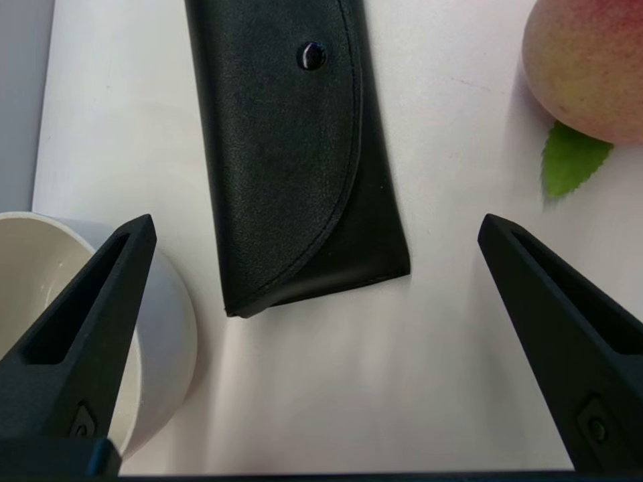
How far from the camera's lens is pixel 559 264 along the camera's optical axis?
99 mm

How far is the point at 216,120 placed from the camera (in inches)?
6.22

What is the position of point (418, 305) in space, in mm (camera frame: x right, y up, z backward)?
(39, -26, -177)

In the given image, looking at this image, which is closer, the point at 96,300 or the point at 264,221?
the point at 96,300

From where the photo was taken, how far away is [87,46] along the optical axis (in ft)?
0.727

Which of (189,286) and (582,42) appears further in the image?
(189,286)

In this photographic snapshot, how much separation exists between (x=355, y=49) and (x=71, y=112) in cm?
16.4

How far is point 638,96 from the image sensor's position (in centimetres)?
11.4

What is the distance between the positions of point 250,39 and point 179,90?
2.67 inches

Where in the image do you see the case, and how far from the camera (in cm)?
[291, 153], 15.2 cm

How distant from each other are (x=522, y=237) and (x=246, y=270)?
88mm

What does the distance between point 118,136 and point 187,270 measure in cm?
8.0

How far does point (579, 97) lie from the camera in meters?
0.126

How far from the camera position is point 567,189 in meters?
0.163

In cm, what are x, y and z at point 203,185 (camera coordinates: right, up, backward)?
(-5.6, 2.6, -20.3)

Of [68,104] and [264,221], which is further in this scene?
[68,104]

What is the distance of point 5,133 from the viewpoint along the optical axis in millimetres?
211

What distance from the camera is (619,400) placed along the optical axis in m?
0.074
